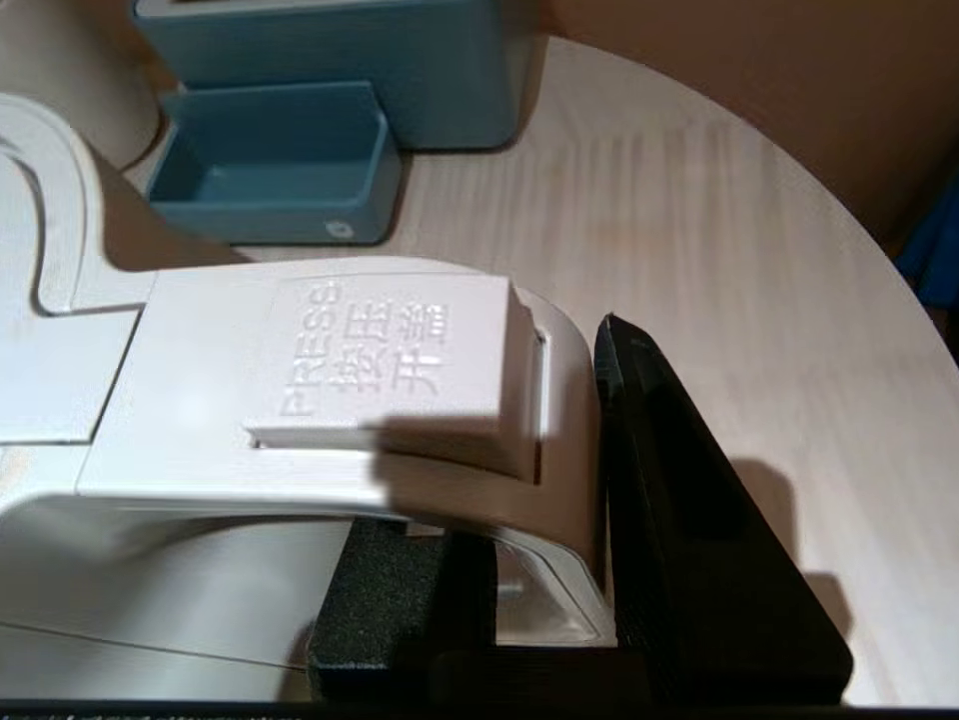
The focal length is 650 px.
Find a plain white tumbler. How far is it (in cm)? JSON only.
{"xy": [17, 46], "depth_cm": 30.0}
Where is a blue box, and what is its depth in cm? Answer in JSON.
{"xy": [279, 171], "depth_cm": 34.0}
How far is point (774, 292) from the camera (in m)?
0.267
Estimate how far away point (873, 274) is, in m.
0.262
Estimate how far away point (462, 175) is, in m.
0.326
